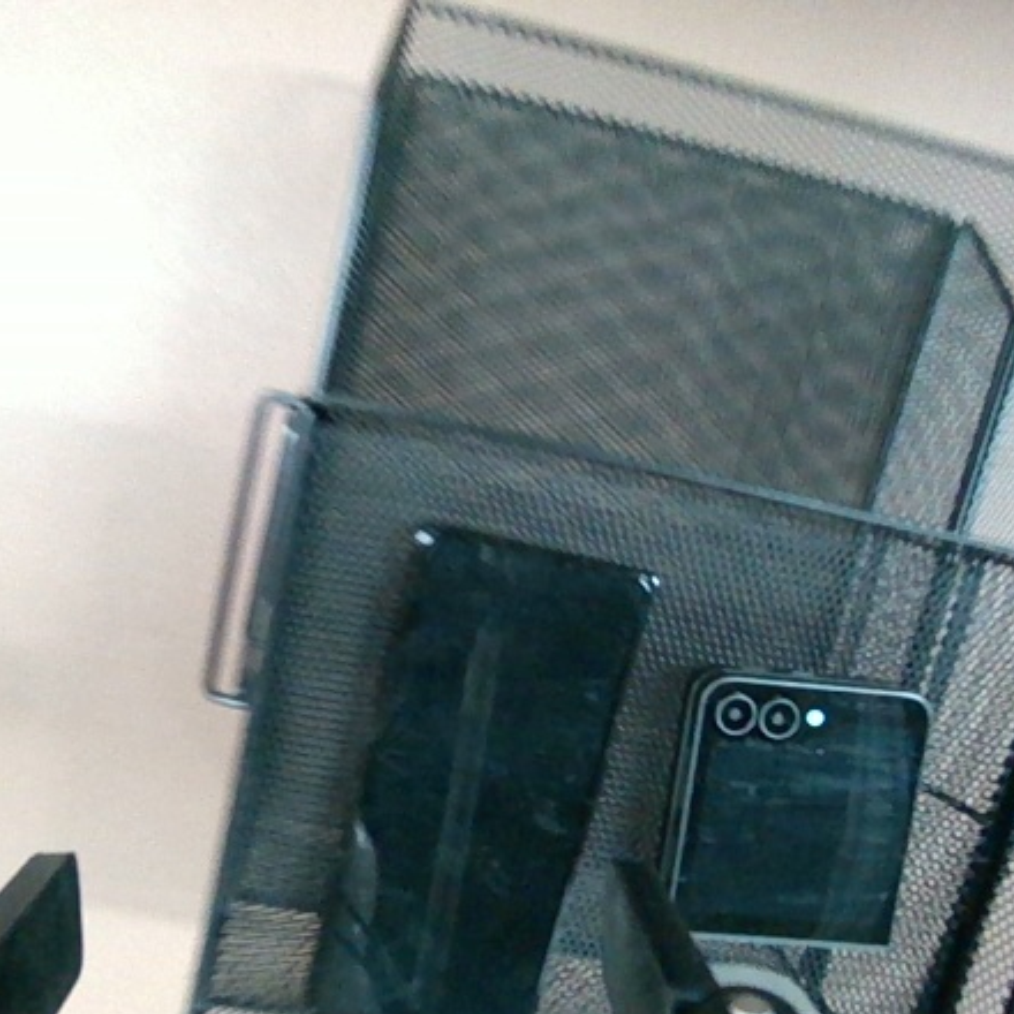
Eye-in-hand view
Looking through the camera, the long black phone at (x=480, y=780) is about 10.2 inches away.
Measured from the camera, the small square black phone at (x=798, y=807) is 10.1 inches away.
